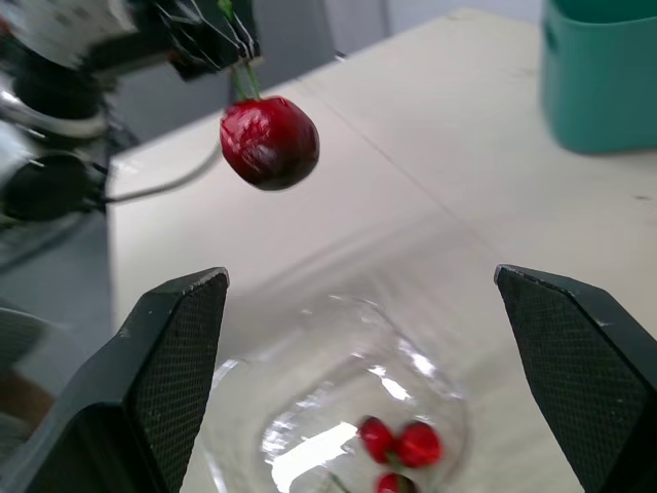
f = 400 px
true width of the cherry near (x=270, y=139) (m) = 0.037
